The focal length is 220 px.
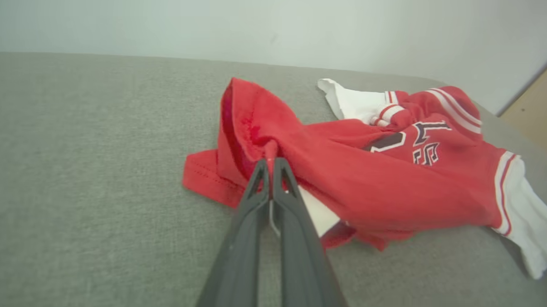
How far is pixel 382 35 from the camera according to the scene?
580 millimetres

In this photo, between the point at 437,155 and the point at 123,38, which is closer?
the point at 437,155

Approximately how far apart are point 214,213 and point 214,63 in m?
0.256

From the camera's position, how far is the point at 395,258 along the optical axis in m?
0.166

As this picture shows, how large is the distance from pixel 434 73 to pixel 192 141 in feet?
2.780

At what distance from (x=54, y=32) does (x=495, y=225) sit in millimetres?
702

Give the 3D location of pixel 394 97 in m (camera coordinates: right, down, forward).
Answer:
(0.182, -0.085, 0.332)

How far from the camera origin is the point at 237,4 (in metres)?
0.439

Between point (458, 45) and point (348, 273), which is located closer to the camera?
point (348, 273)

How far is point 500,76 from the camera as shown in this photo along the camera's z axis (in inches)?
33.08

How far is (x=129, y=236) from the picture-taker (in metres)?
0.129

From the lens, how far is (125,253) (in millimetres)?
123

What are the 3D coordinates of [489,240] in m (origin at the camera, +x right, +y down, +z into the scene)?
(0.210, 0.085, 0.203)

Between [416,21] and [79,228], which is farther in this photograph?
[416,21]

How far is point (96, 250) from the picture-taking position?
4.73 inches

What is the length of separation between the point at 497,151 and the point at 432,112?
0.397ft

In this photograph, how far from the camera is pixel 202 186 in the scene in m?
0.157
